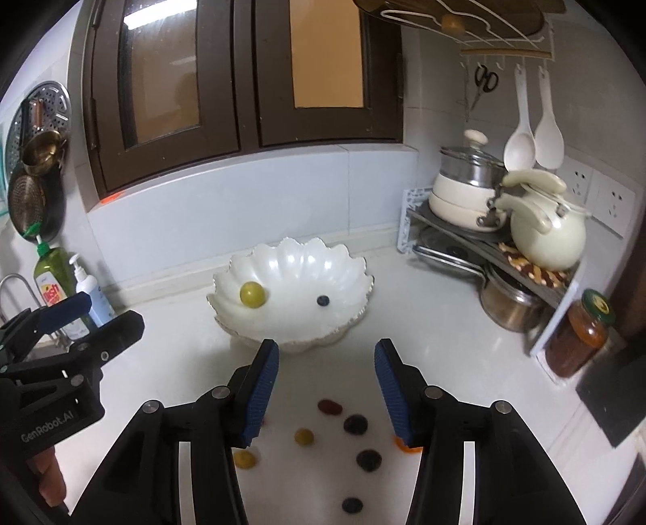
Input: The spot occupied by the green grape @ (252, 296) is where the blueberry @ (321, 300) needs to end up; what move in the camera's left/right, up/down and forward/back directions gets it there? In mm, please. Positive means right and down and forward. Return JSON.
Output: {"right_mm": -123, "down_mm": -7, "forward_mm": -12}
Input: In the robot's view, is the green grape narrower than 80 mm? Return JSON.
Output: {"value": true}
Input: What should the robot do to move the blueberry @ (321, 300) to where the white scalloped bowl @ (347, 263) is? Give the distances along the camera's left/right, up/down and forward/back. In mm, please. Positive means right and down and forward. Return JSON.
Output: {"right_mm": 48, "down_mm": -67, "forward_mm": 38}
